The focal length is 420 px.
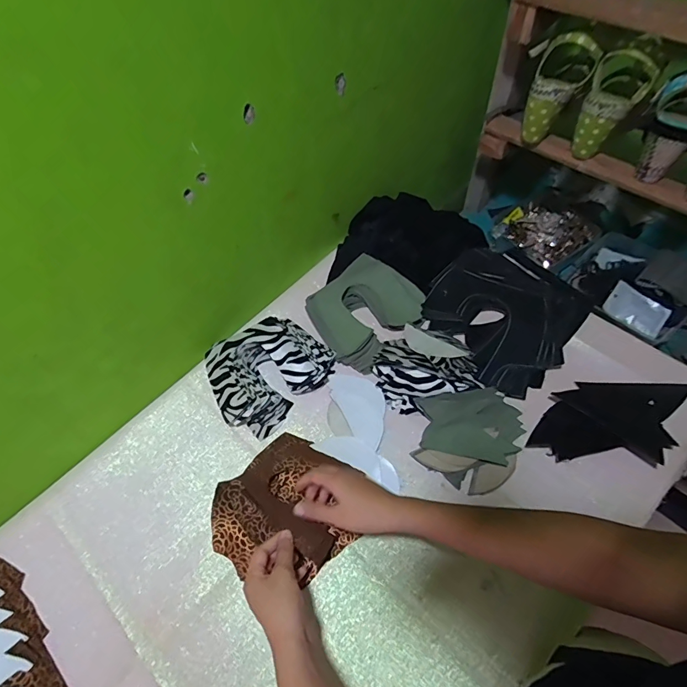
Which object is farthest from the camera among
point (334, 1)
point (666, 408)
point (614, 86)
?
point (614, 86)

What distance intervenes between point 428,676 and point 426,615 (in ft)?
0.19

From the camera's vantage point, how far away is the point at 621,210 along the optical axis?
3.263ft

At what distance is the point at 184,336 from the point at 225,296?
0.09 m

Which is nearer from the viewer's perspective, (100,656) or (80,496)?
(100,656)

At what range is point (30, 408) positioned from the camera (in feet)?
1.61

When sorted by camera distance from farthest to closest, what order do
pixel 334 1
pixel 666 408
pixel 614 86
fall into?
1. pixel 614 86
2. pixel 666 408
3. pixel 334 1

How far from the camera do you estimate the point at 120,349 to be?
0.54 metres

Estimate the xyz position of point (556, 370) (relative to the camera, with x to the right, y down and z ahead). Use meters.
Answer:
(0.309, 0.042, 0.633)

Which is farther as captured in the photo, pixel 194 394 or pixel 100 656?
pixel 194 394

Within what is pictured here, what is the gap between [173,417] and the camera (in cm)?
62.6

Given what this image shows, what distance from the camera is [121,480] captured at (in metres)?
0.58

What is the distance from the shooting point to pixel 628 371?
630 millimetres

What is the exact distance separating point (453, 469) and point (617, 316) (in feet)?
1.45

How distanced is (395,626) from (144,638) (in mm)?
301

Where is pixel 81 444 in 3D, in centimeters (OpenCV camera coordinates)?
(-38.8, 15.0, 58.8)

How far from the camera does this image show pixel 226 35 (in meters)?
0.44

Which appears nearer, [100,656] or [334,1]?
[100,656]

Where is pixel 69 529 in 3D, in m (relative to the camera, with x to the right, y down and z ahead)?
(-0.378, 0.256, 0.541)

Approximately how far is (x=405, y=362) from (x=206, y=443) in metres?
0.32

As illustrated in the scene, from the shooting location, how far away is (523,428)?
0.59m

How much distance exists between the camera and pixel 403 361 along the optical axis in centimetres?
61.8

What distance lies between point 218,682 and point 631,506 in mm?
541
